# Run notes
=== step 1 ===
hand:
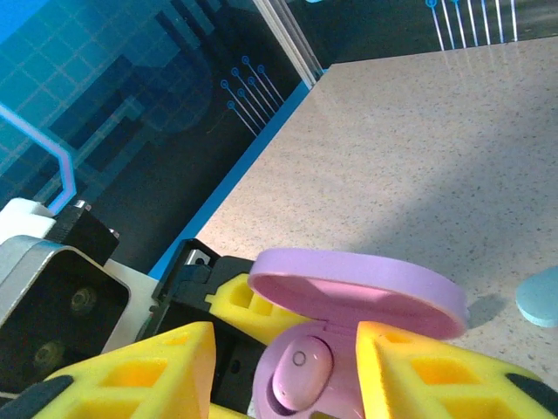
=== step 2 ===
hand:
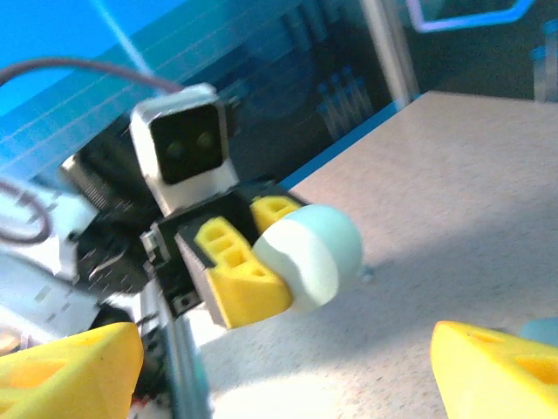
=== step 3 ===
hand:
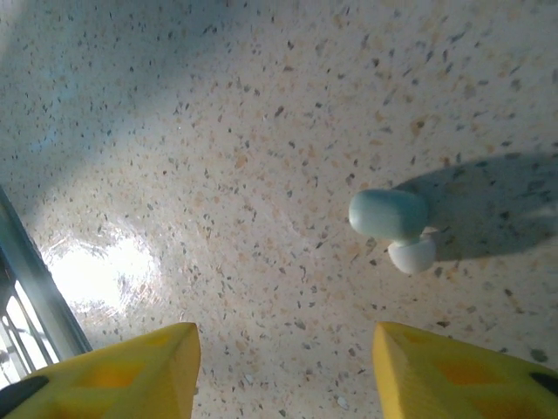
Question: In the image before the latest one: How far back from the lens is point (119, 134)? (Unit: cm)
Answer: 22.9

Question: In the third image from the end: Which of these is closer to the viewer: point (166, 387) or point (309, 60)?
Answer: point (166, 387)

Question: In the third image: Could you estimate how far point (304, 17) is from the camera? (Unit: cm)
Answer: 11.1

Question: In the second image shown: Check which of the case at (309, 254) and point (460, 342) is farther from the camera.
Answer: case at (309, 254)

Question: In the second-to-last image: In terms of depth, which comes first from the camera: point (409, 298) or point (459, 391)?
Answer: point (459, 391)

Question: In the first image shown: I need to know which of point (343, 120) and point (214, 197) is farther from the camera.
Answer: point (214, 197)

